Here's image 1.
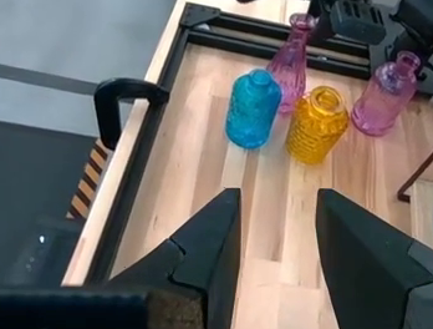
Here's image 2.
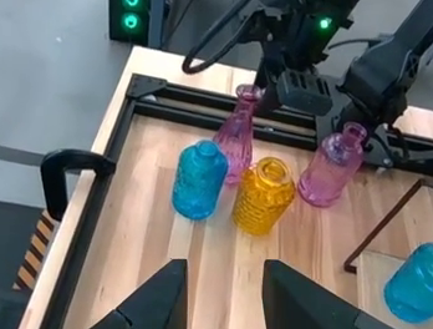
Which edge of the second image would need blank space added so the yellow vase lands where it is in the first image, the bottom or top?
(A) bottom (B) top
A
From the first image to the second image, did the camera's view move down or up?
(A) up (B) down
A
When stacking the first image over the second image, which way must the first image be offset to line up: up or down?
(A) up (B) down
B
